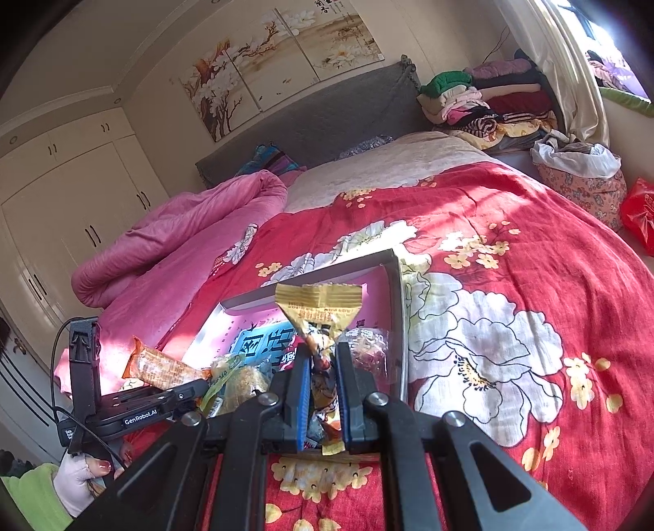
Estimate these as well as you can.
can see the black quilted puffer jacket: NO.
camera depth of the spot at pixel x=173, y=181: 2.343 m.
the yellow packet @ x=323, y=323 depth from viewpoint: 0.116 m.
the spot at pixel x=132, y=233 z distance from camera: 0.698 m.
